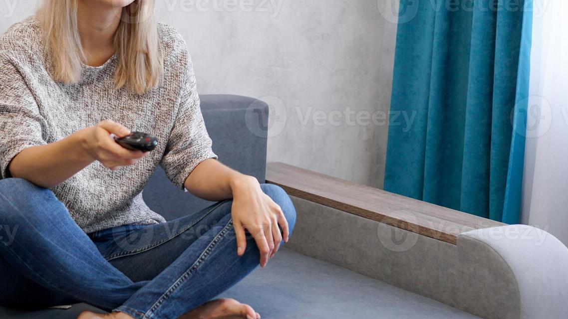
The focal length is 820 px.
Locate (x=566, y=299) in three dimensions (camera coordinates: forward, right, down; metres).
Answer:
(1.72, 0.58, 0.29)

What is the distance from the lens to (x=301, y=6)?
2626 millimetres

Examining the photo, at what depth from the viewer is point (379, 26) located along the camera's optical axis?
283 cm

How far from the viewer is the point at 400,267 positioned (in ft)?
6.16

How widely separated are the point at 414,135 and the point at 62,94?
145 centimetres

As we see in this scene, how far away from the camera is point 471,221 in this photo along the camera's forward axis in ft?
6.23

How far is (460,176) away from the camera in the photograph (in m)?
2.67

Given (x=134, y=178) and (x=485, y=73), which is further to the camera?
(x=485, y=73)

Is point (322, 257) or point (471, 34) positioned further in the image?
point (471, 34)

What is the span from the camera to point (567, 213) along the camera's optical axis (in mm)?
2347

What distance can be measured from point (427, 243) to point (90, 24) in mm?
870

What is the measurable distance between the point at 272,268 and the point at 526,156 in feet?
2.95

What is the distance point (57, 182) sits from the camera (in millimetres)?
1451

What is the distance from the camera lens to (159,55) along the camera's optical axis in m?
1.75

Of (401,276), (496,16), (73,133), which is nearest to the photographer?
(73,133)

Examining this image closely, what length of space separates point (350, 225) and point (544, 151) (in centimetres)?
69

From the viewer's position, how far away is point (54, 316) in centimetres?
157

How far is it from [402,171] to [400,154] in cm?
6

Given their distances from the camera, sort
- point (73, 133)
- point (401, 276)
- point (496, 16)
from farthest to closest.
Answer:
1. point (496, 16)
2. point (401, 276)
3. point (73, 133)

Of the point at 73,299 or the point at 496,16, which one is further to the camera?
the point at 496,16

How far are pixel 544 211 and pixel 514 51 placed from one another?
47 cm

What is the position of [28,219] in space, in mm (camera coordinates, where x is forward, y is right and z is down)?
(1372, -436, 102)

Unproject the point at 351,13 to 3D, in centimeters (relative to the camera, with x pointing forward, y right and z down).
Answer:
(275, 23, -49)
